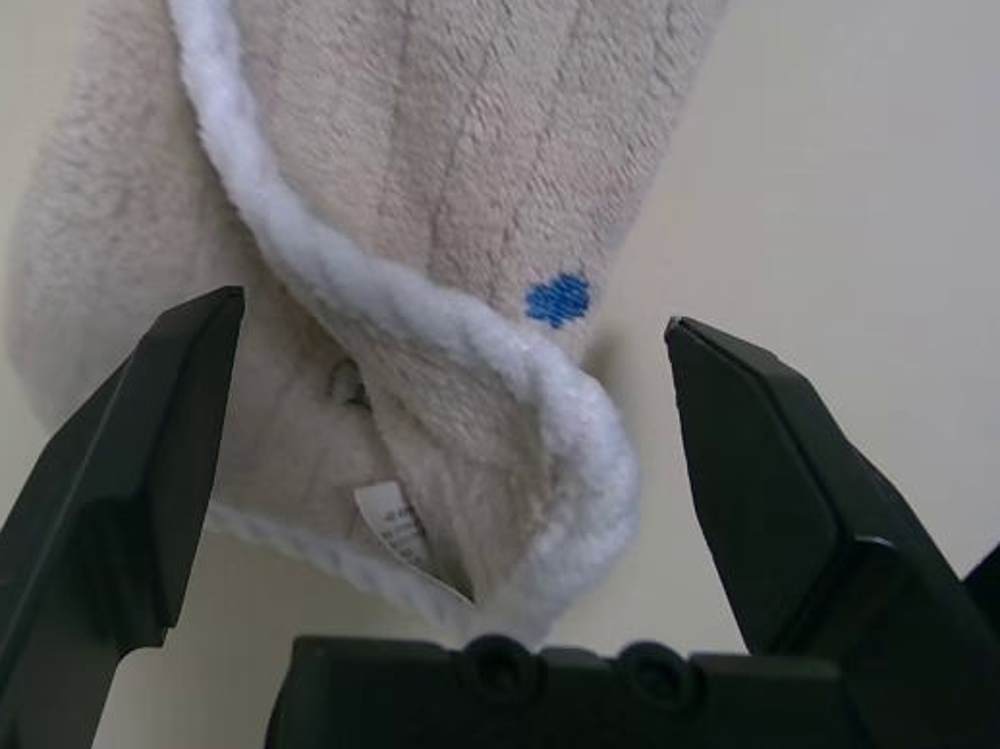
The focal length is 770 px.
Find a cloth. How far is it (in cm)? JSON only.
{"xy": [387, 64], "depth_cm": 14.7}
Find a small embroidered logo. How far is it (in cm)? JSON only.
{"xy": [558, 300], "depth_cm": 15.5}
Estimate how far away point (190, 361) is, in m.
0.103
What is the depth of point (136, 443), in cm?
8.7
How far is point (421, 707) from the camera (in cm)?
6.0
